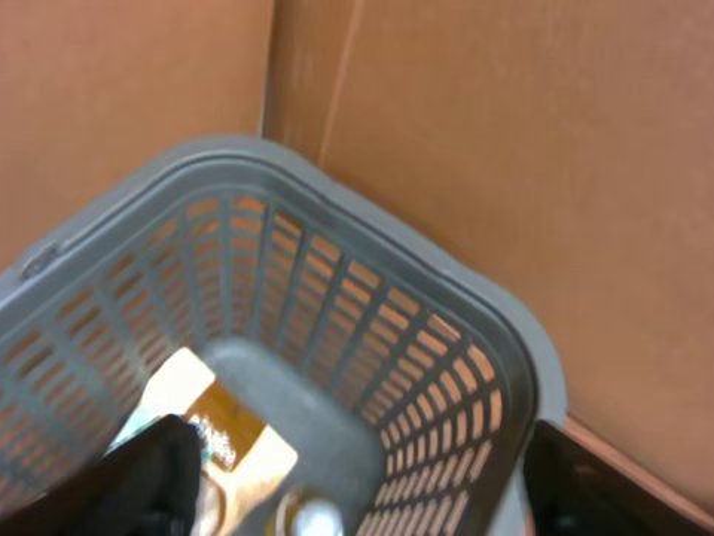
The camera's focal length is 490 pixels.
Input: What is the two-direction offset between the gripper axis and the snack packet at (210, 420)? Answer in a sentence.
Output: To center the snack packet at (210, 420) on the tool axis, the gripper moves 13.4 centimeters left and 24.6 centimeters down.
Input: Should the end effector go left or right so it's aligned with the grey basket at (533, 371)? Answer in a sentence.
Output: To reach the grey basket at (533, 371), the hand has to go right.
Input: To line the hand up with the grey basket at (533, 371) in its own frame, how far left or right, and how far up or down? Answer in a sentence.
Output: The in-plane displacement from the gripper axis to the grey basket at (533, 371) amounts to 10.8 centimeters right and 11.3 centimeters down.
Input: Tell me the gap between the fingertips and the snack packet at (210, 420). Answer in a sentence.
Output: Measured from the fingertips, the snack packet at (210, 420) is 38.5 centimeters away.
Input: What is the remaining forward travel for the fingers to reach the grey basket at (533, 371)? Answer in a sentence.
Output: The forward offset of the grey basket at (533, 371) from the gripper's fingertips along the gripper's axis is 16.7 centimeters.
